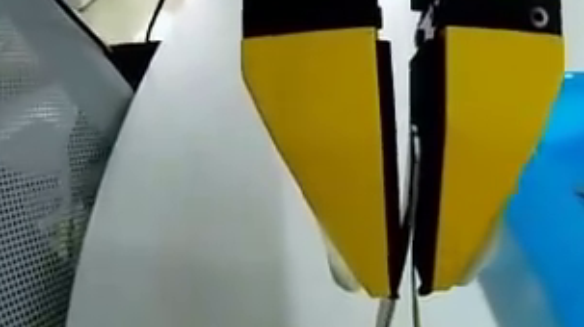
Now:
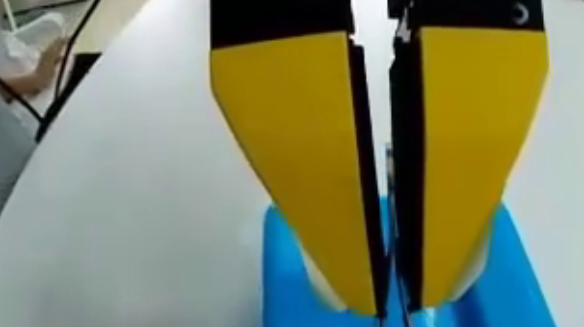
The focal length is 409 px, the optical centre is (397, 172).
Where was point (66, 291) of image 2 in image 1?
[236, 206]
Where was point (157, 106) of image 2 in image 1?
hidden
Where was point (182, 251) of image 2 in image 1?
hidden
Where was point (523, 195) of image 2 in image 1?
out of view
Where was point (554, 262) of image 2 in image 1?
out of view
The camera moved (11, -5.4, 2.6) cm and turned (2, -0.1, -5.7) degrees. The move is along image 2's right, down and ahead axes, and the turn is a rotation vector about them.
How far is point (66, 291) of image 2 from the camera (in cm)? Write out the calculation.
In image 1: (236, 206)
Lens distortion: too large to triangulate
Estimated depth ≈ 17.5 cm
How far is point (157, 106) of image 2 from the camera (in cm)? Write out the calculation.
In image 1: hidden, so can't triangulate
Estimated depth ≈ 31.0 cm
